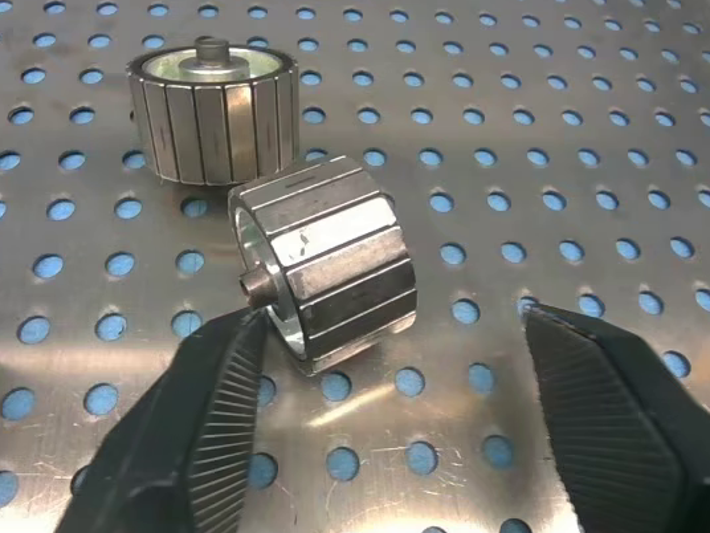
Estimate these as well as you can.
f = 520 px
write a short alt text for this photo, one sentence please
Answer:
two shiny metal parts with grooved sides sit on a perforated metal surface in front of a black gripper.
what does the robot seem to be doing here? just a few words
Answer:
reaching to grasp a metal part
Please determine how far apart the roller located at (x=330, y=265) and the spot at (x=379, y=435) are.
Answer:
3.8 centimetres
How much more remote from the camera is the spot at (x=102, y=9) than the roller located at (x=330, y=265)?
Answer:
8.0 centimetres
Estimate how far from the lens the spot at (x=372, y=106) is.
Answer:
15.9 centimetres
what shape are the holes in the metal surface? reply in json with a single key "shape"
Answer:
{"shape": "round"}
